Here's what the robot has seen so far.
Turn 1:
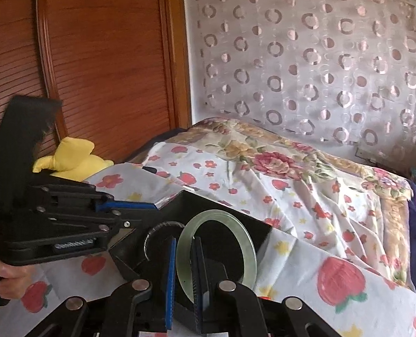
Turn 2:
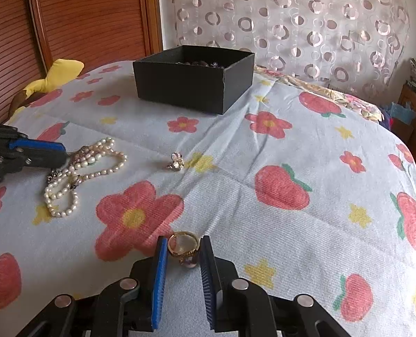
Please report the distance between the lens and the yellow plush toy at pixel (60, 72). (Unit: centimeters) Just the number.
54.0
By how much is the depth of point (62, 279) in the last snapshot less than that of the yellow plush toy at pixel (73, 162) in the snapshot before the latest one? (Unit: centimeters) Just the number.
50.1
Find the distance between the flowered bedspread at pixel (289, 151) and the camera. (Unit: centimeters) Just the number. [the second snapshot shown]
20.2
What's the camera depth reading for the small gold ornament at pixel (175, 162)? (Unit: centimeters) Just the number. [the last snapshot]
17.4
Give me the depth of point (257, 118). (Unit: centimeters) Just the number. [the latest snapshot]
24.6
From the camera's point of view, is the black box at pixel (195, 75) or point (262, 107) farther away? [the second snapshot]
point (262, 107)
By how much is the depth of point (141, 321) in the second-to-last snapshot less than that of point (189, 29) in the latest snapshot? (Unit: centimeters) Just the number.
182.8
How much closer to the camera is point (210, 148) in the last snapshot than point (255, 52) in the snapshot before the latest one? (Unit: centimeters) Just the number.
150.6
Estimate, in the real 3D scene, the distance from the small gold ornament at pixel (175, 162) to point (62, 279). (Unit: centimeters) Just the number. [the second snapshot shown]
12.5
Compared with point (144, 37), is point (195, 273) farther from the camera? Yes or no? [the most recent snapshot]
no
